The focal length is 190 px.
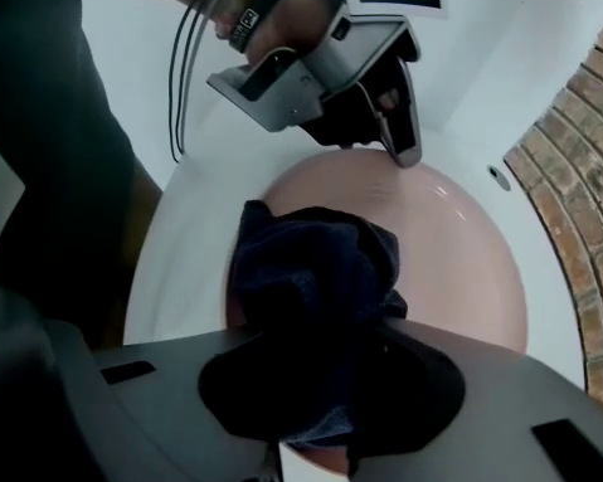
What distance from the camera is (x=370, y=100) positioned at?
0.10 metres

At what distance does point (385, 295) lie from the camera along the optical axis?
97 mm

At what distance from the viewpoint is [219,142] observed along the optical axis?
212mm

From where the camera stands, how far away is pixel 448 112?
0.24 m

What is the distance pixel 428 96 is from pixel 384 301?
36.5 centimetres

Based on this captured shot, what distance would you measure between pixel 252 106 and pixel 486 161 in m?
0.44

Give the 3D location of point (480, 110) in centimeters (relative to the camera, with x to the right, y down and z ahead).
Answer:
(33.5, -24.6, 21.4)

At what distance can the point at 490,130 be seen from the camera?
0.779 ft

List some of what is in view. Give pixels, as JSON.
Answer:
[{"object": "dark cloth", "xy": [311, 272]}]

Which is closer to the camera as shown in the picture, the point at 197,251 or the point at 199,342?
the point at 199,342

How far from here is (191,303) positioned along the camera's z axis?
0.461ft

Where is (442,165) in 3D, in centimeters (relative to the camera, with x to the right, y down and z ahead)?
(21.2, -11.3, 22.6)

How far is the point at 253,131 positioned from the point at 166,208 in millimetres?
140

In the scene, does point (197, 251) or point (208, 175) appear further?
point (208, 175)

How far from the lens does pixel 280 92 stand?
84 millimetres

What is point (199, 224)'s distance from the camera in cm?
16.7

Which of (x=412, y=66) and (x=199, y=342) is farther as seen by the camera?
(x=412, y=66)

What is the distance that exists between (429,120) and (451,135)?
0.06 m
